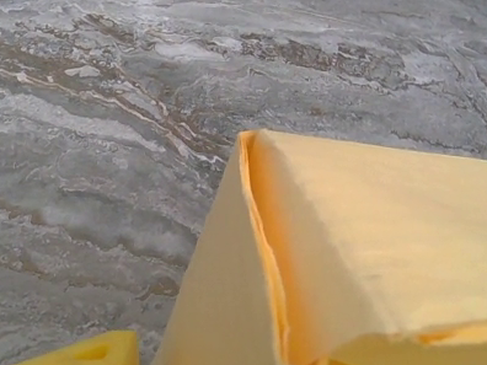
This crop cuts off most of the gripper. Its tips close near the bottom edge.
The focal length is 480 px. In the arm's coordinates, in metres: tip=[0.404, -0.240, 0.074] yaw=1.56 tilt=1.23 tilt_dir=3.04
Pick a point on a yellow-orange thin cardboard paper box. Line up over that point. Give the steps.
Yellow-orange thin cardboard paper box: at (405, 266)
Where the gripper would land: (178, 356)
Offset right in the picture ≈ 0.017 m
Offset up in the picture ≈ -0.006 m (as if seen from straight overhead; perspective puts the point's pixel above the landing spot)
Picture right, in the arm's axes = (cos(yaw), sin(yaw)) = (cos(1.56), sin(1.56)) = (0.011, 1.000)
Picture up, in the arm's axes = (-sin(yaw), cos(yaw)) = (-1.000, 0.011)
Move = offset right × picture right + offset up × picture up = 0.017 × (0.011, 1.000) + (-0.006) × (-1.000, 0.011) = (0.006, 0.017) m
Target = tip + move = (0.404, -0.240) + (0.006, 0.017) = (0.410, -0.223) m
Length of the move = √(0.006² + 0.017²) = 0.018 m
Lined up before the move (within 0.02 m)? 0.018 < 0.02, so yes
